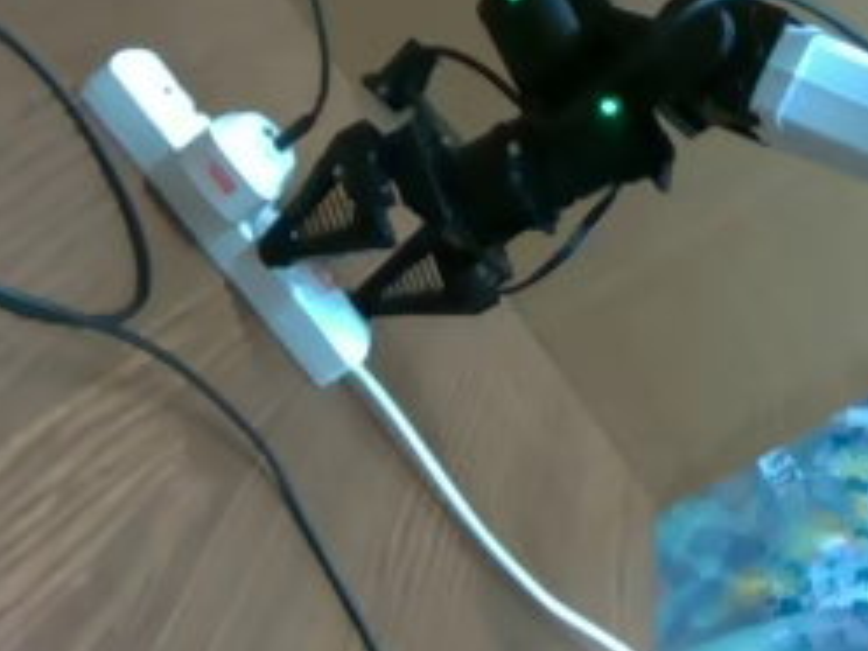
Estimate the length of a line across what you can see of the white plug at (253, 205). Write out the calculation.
Actual size ≈ 20.1 cm
Opposite edges: (126, 50), (366, 343)
Size in pixels = √((366 - 126)² + (343 - 50)²) = 379 px
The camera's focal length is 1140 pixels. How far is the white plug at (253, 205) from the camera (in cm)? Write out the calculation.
Depth = focal length × actual size / size in pixels = 1140 × 20.1 / 379 = 60.5 cm
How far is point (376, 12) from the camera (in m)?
0.963
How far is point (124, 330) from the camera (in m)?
0.498
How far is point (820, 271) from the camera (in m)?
1.012
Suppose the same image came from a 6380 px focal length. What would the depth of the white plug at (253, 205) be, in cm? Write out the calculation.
Depth = focal length × actual size / size in pixels = 6380 × 20.1 / 379 = 338.4 cm
